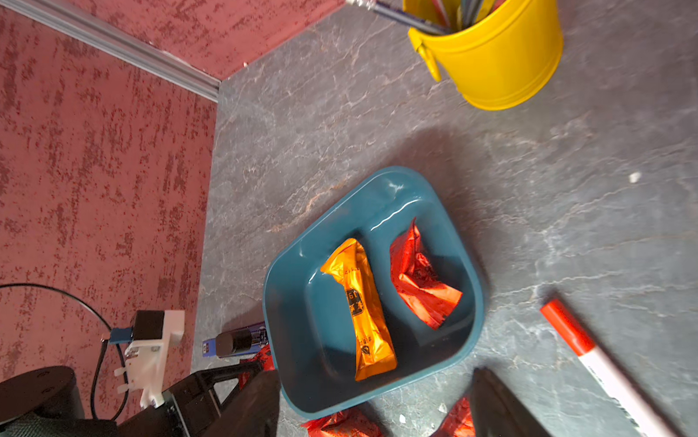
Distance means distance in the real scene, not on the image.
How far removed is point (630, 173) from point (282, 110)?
17.84 inches

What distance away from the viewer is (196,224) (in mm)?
674

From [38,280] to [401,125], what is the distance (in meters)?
0.59

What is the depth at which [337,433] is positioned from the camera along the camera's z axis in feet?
0.97

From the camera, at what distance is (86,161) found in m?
0.54

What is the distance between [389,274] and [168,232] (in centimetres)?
51.6

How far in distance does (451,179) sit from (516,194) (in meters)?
0.06

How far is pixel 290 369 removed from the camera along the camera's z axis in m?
0.33

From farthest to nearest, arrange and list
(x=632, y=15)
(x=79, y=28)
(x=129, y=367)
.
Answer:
1. (x=79, y=28)
2. (x=129, y=367)
3. (x=632, y=15)

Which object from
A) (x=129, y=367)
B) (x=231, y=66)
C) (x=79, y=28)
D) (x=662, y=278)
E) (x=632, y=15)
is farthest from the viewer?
(x=231, y=66)

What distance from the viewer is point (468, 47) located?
0.635ft

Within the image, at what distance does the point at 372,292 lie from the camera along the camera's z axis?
12.18 inches

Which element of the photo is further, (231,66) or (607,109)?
(231,66)

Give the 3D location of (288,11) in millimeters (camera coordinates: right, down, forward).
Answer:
(-96, -313, 489)

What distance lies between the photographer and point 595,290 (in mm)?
207

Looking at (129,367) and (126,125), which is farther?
(126,125)

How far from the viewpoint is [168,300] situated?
0.62 m

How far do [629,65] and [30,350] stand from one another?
2.629 feet

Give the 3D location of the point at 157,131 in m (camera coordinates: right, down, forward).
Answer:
(-0.383, -0.163, 0.624)

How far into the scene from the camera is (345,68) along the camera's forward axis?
1.350ft

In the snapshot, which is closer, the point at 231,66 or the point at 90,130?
the point at 90,130

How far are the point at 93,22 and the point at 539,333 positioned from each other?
77.7 cm

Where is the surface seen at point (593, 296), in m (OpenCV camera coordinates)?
(0.186, 0.055, 0.207)
